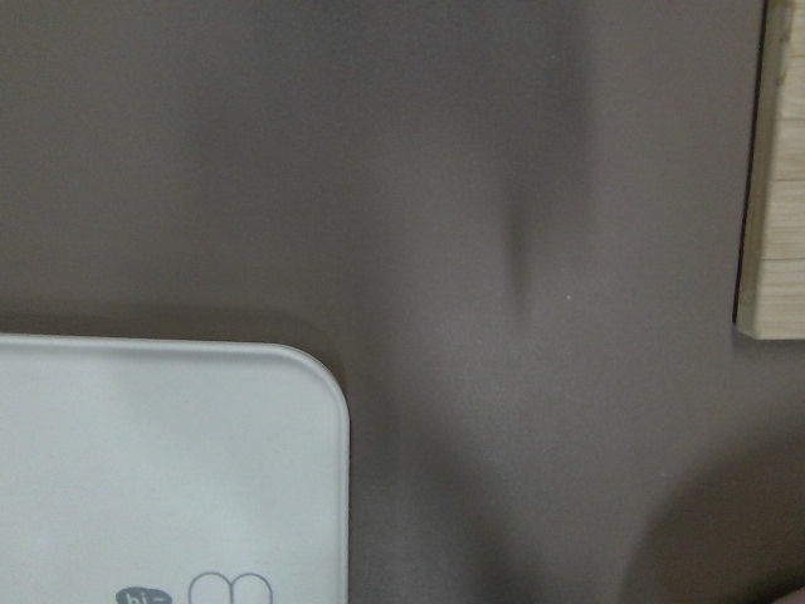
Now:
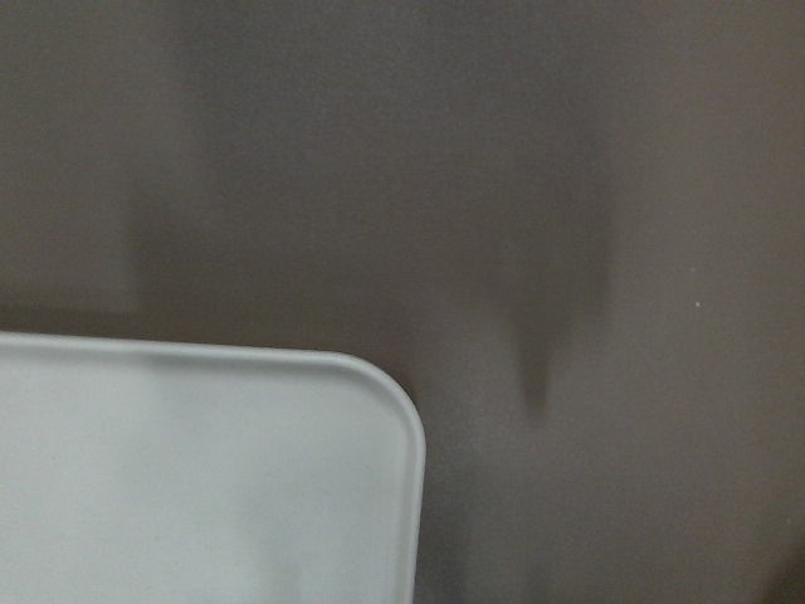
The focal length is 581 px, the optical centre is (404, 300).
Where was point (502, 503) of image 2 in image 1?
[424, 457]
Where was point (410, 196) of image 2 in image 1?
[332, 214]
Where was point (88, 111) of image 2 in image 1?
[79, 158]
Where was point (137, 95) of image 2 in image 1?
[115, 144]
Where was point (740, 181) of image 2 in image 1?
[603, 190]
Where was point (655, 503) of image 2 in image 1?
[551, 456]
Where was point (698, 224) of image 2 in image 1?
[570, 227]
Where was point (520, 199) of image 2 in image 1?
[420, 212]
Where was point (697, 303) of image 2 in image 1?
[574, 292]
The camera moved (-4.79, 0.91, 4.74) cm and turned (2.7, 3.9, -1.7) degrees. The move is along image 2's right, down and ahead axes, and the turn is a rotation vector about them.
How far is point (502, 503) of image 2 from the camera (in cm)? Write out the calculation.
Same point in image 1: (424, 457)
Lens distortion: small
Corrected for the turn = (424, 457) rotated by (-2.7, -3.9, 1.7) degrees = (379, 487)
Shift in x = 379 - 502 = -123 px
Pixels from centre = 379 - 404 = -25 px
Depth = (focal length * move right - pixels from centre * move ahead) / shift = (581 * (-4.79) - (-25) * 4.74) / (-123) = (-2782.99 - (-118.5)) / (-123) = -2664.49 / (-123) = 21.7 cm
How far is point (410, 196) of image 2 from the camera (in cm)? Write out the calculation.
Same point in image 1: (332, 214)
Lens distortion: small
Corrected for the turn = (332, 214) rotated by (-2.7, -3.9, 1.7) degrees = (294, 238)
Shift in x = 294 - 410 = -116 px
Pixels from centre = 294 - 404 = -110 px
Depth = (focal length * move right - pixels from centre * move ahead) / shift = (581 * (-4.79) - (-110) * 4.74) / (-116) = (-2782.99 - (-521.4)) / (-116) = -2261.59 / (-116) = 19.5 cm
